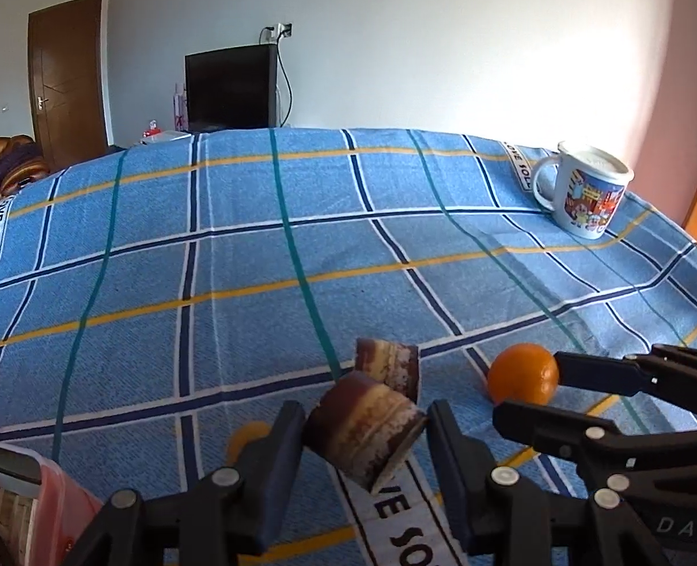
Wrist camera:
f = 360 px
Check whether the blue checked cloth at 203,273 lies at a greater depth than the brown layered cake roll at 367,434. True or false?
true

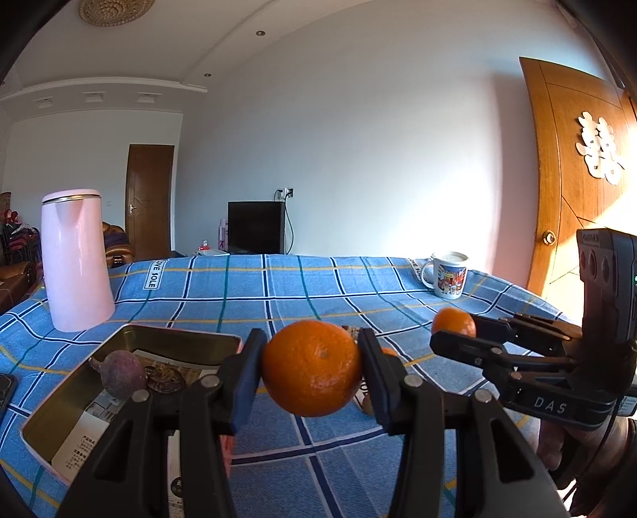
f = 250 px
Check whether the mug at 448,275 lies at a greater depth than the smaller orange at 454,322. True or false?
true

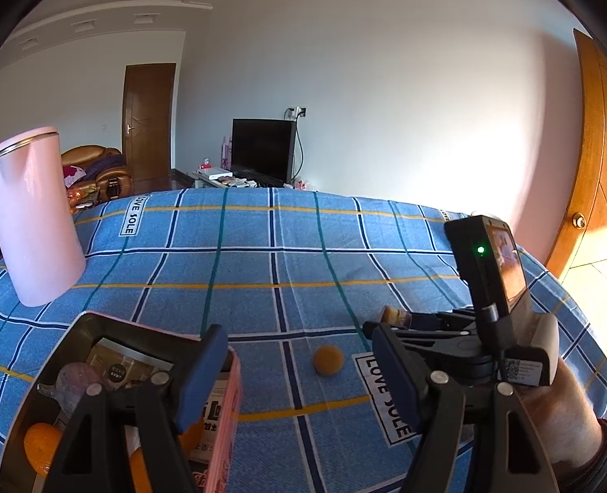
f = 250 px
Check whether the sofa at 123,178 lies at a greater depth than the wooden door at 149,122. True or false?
false

